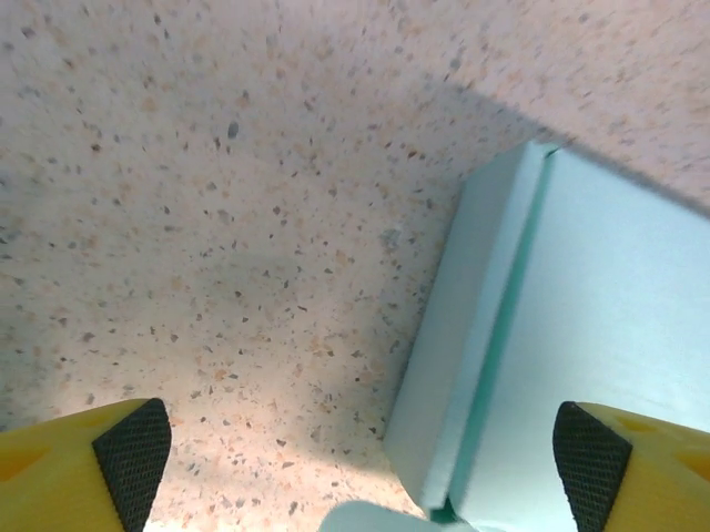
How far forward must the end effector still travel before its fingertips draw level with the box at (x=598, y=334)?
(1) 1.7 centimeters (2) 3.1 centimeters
2
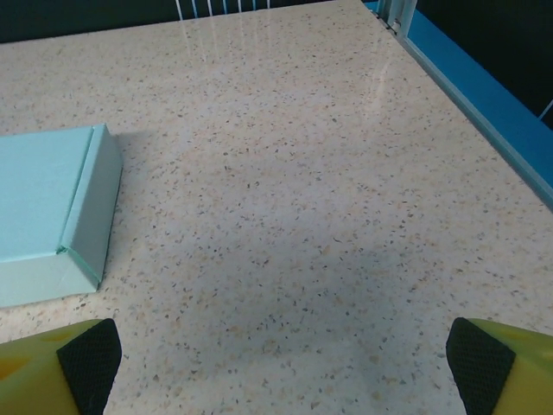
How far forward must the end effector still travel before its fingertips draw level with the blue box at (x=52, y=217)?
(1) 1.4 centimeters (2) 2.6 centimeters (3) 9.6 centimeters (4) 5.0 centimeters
3
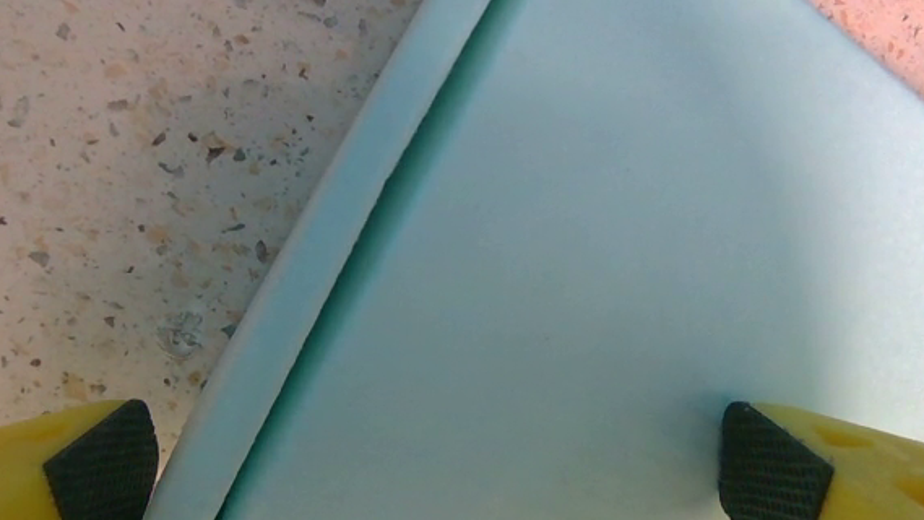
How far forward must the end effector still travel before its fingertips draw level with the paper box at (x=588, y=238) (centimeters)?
0.6 centimeters.
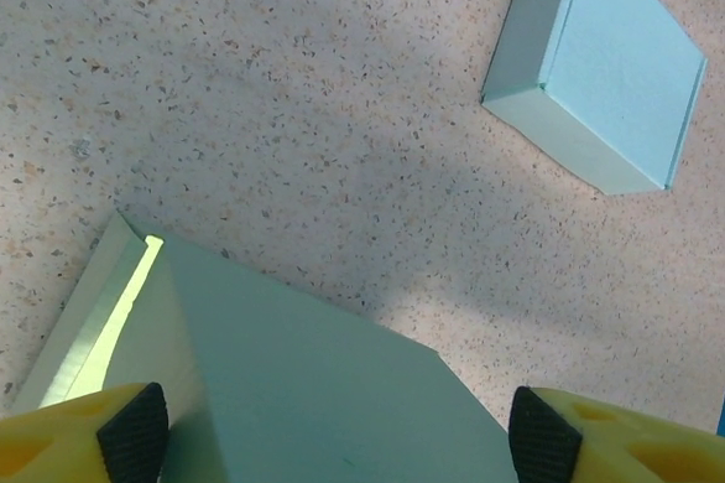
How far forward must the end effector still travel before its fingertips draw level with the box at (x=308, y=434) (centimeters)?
1.6 centimeters.
